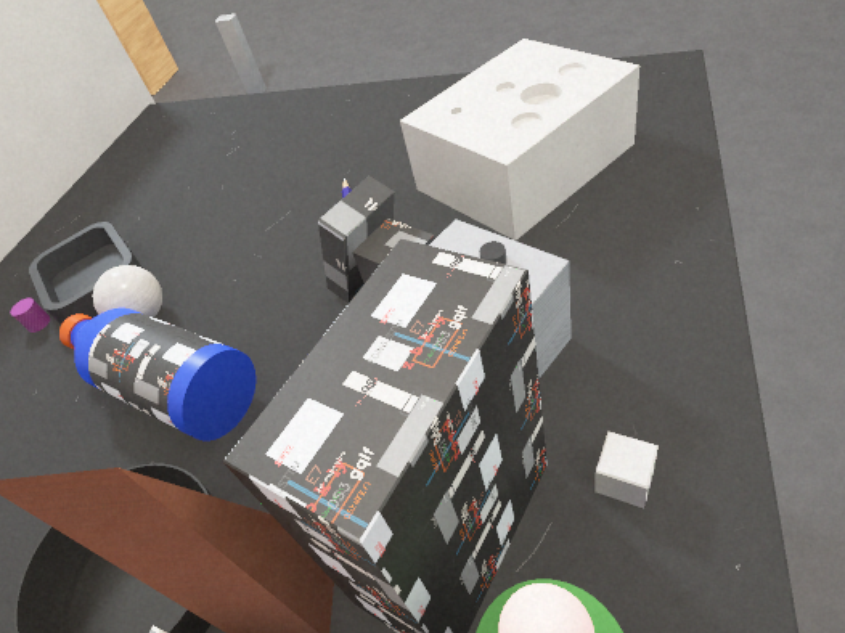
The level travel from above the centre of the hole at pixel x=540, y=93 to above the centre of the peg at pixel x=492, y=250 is 20.6 centimeters.
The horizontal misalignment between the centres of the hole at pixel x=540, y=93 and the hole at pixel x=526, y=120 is 4.2 centimeters.
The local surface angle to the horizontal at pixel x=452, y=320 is 0°.
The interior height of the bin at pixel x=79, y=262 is 2.4 centimeters.
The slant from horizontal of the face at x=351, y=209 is 19°.
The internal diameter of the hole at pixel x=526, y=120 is 2.6 centimeters.
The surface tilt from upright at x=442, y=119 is 89°.
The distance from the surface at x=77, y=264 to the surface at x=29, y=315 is 8.2 centimeters.
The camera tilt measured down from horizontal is 47°.
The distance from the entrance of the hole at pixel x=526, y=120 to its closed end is 0.5 centimeters.
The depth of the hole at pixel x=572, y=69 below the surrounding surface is 0.4 centimeters.
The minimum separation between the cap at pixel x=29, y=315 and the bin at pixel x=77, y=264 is 0.8 centimeters.
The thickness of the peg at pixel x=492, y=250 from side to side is 1.7 centimeters.
